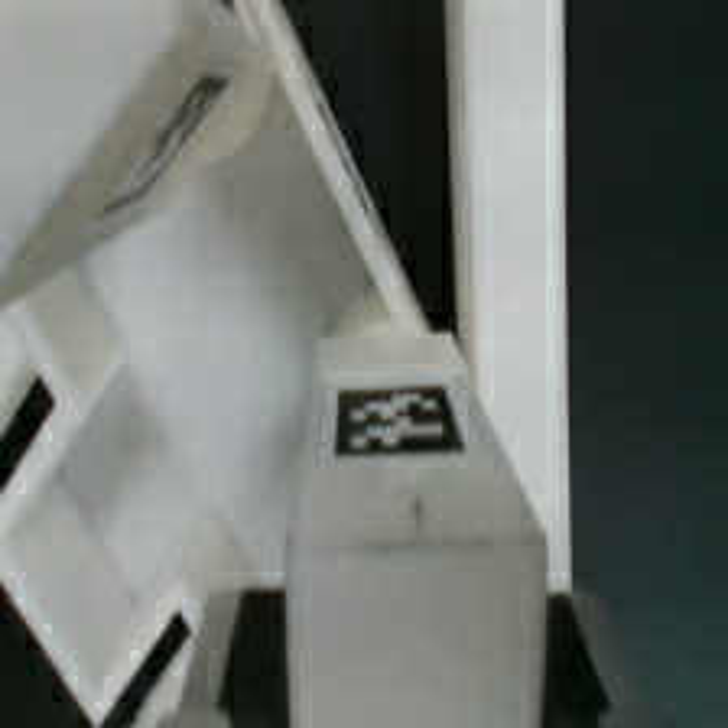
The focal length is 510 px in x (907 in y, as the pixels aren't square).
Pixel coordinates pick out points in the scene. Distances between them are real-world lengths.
> Give me the direct distance from the spot at pixel (703, 398) to the spot at pixel (502, 147).
8.6 cm.
> What's the distance between the spot at pixel (203, 528) and the spot at pixel (105, 515)?
3.3 cm.
> Please report the distance between the lens and the spot at pixel (502, 147).
10.9 cm.
